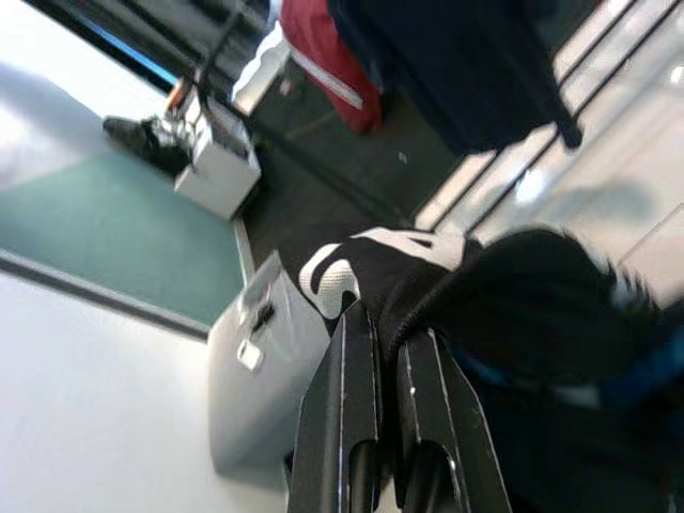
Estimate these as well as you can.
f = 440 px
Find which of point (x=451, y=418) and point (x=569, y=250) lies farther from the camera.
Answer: point (x=569, y=250)
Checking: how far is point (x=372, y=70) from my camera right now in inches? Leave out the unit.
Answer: 34.3
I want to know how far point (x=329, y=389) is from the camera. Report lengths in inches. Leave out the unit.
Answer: 2.8
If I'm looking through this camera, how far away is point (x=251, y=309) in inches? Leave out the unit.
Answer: 49.0
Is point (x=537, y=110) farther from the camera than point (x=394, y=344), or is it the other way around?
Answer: point (x=537, y=110)
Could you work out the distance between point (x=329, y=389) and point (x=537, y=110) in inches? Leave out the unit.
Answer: 37.4
